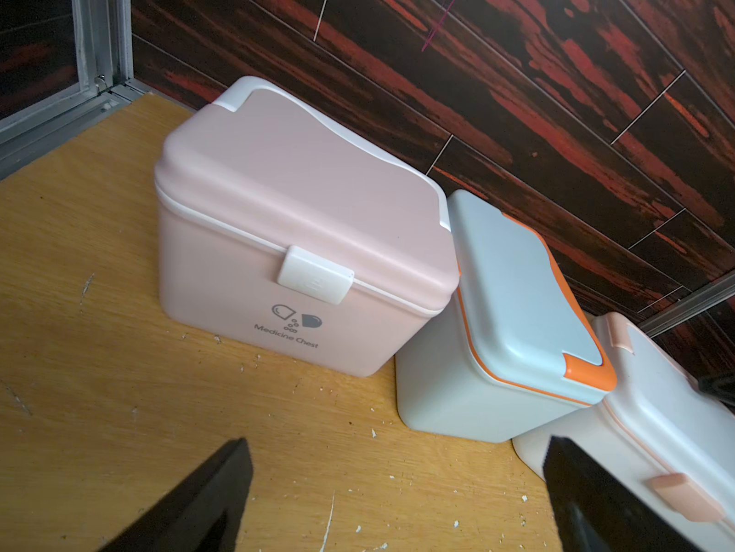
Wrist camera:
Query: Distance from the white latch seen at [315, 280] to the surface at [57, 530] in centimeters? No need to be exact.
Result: 19 centimeters
